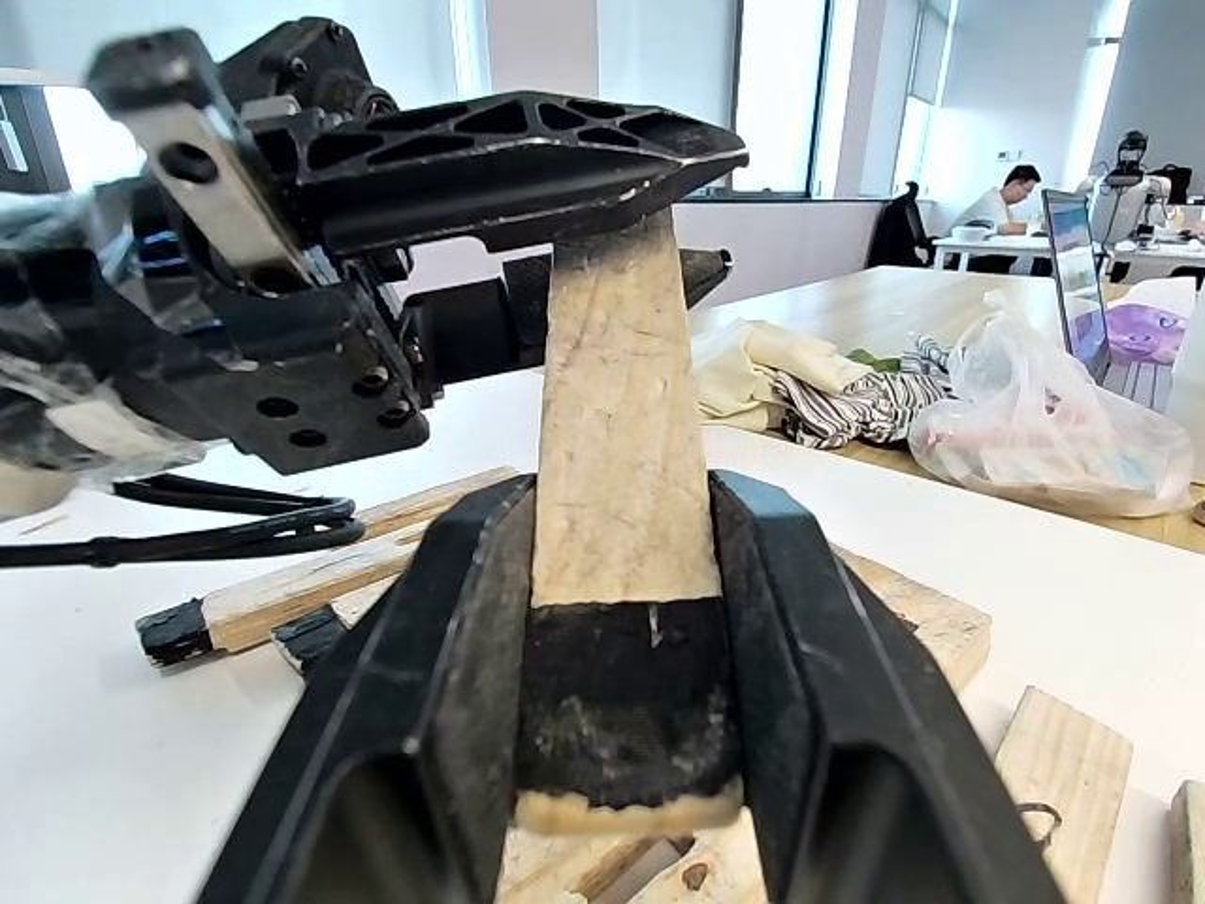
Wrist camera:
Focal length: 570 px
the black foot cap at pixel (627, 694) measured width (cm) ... 3
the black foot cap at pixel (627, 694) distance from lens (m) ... 0.08
